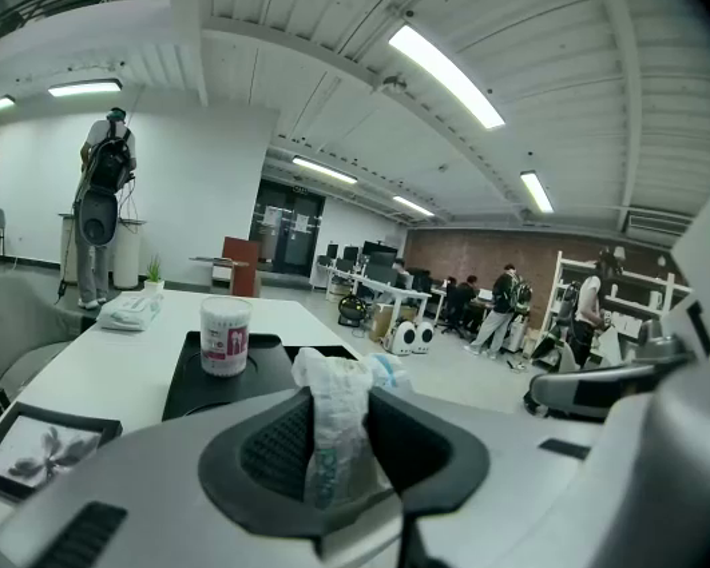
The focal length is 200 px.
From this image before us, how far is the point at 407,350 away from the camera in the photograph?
243.3 centimetres

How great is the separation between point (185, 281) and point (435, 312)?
5244 mm

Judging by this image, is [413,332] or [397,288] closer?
[413,332]

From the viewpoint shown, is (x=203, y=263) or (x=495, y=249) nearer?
(x=203, y=263)

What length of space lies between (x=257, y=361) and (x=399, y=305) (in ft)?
8.307

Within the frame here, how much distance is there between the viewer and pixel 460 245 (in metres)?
5.104

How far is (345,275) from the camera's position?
12.654 ft

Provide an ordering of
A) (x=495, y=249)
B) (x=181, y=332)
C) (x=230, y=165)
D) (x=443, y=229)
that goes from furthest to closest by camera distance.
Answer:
(x=443, y=229) > (x=495, y=249) > (x=230, y=165) > (x=181, y=332)

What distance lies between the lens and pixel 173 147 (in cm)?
170.9

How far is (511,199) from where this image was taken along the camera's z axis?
3.209 m

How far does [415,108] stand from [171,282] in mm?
3612

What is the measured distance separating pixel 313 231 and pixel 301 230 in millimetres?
301

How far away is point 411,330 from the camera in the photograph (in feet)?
7.954

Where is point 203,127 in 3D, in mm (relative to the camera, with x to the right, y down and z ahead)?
(-1945, -2095, 1854)

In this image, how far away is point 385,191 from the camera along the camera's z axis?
4.684 metres

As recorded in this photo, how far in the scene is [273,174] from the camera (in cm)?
391.0

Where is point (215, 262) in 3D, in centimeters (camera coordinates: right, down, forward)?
(-152.6, -24.5, 193.2)
